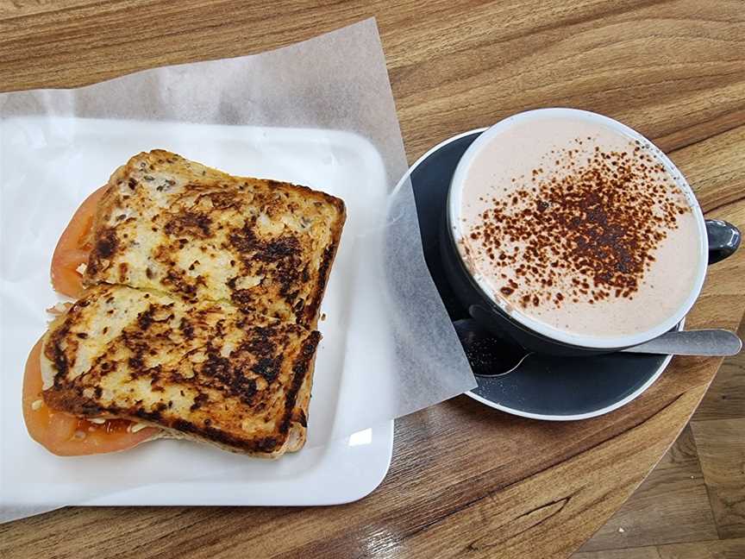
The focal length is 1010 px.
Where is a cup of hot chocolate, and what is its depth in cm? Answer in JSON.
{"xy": [572, 233], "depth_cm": 46.5}
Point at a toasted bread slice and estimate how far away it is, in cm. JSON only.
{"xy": [181, 367], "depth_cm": 46.9}
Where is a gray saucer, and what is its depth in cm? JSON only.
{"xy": [535, 372], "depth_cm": 47.5}
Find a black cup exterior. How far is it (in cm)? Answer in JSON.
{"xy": [520, 330], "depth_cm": 45.3}
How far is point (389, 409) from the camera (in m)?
0.473
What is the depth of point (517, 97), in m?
0.566
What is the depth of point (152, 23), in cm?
56.6
